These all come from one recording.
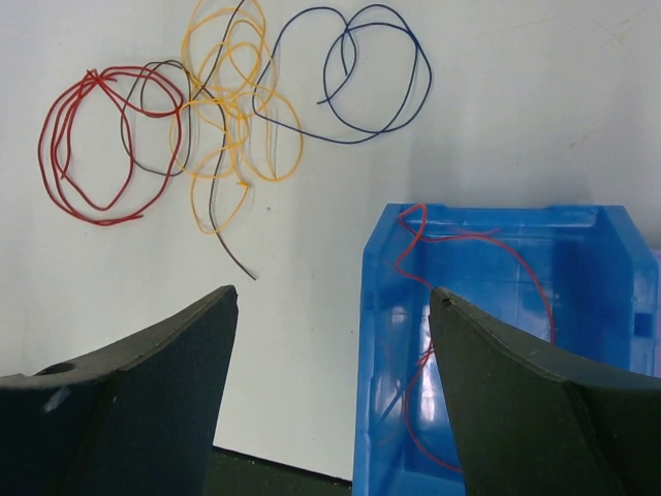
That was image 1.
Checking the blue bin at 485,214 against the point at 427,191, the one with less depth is the blue bin at 485,214.
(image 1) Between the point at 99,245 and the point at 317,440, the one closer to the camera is the point at 317,440.
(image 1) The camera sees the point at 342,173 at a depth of 15 inches.
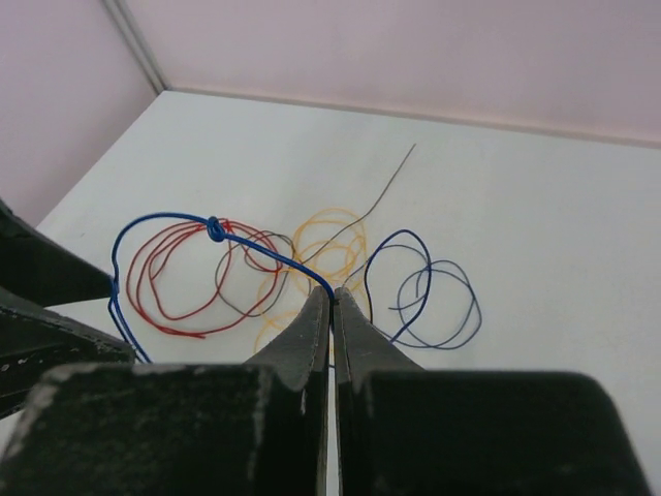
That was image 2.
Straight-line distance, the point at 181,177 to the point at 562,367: 25 inches.
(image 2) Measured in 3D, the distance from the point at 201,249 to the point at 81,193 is 12 inches.
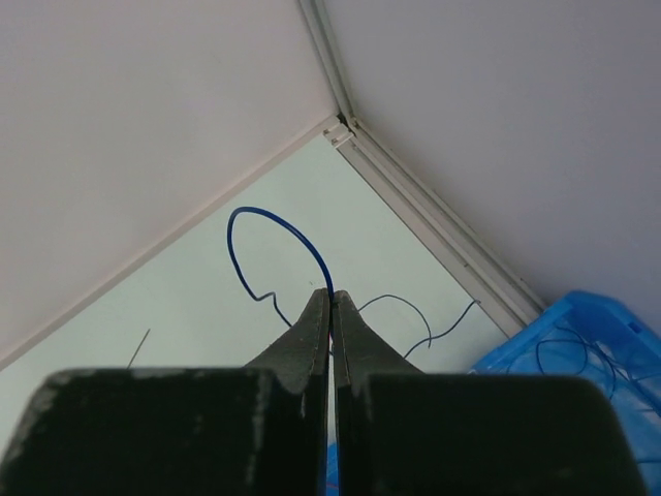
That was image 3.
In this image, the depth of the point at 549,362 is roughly 19 inches.
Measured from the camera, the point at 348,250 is 25 inches away.
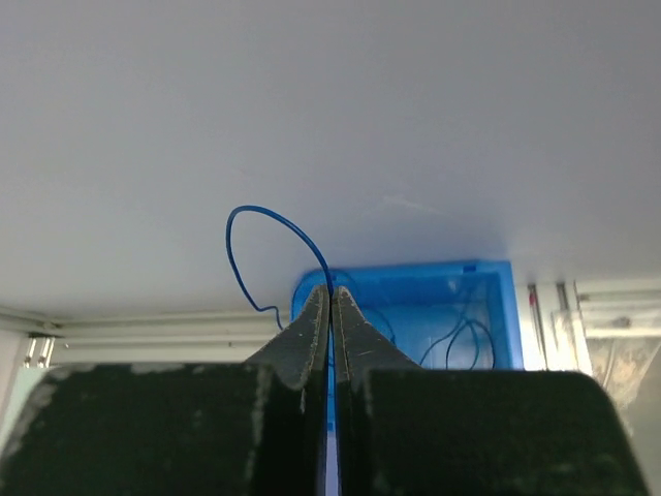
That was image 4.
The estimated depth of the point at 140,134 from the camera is 8 inches.
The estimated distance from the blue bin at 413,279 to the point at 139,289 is 13 inches.
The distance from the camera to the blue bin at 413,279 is 15 inches.
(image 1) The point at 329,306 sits 15 inches from the camera.
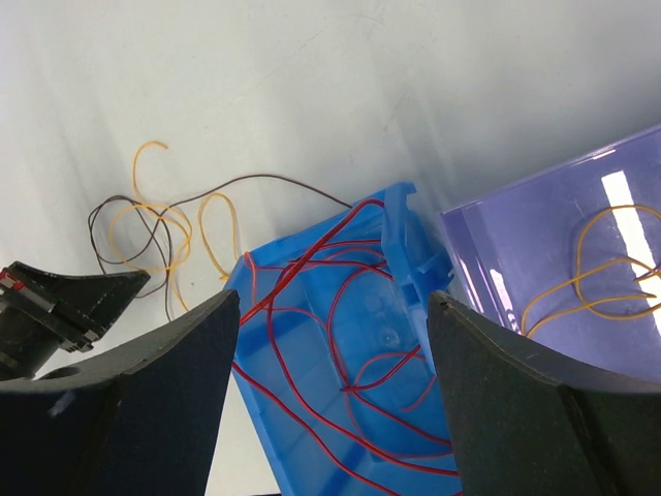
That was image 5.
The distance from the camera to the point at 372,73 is 13 inches.
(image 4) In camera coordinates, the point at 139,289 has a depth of 20 inches.
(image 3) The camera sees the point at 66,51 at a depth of 19 inches.
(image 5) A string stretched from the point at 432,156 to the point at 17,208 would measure 23 inches.
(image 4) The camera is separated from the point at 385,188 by 10 inches.
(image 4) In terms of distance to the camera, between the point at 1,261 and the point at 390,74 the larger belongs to the point at 1,261.
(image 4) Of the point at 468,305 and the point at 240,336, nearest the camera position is the point at 468,305.
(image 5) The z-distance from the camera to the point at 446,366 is 5 inches.
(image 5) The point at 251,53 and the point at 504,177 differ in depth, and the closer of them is the point at 504,177.
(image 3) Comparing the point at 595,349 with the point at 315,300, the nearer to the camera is the point at 315,300.
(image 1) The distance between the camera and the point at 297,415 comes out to 15 inches.
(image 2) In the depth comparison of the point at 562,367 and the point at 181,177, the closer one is the point at 562,367.
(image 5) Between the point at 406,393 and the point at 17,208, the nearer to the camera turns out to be the point at 406,393.
